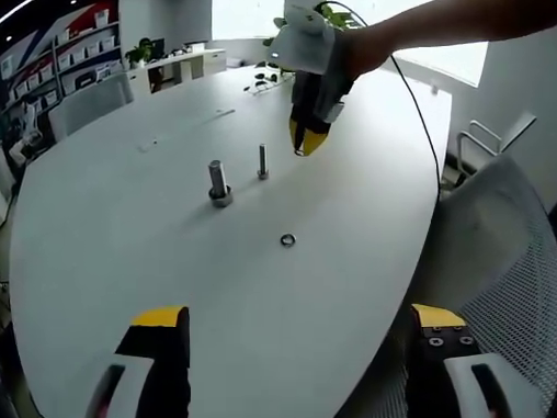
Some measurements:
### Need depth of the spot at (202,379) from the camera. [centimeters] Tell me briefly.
In this image, the depth of the spot at (202,379) is roughly 16.3 cm.

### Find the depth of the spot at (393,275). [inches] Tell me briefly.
The spot at (393,275) lies at roughly 9.6 in from the camera.

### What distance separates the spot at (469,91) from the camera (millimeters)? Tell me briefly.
The range from the camera to the spot at (469,91) is 1354 mm.

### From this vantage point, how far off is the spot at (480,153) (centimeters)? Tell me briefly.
The spot at (480,153) has a depth from the camera of 112.1 cm.

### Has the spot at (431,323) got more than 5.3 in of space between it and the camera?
nope

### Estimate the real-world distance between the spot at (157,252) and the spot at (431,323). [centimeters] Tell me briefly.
Going straight from the spot at (157,252) to the spot at (431,323) covers 29.4 cm.

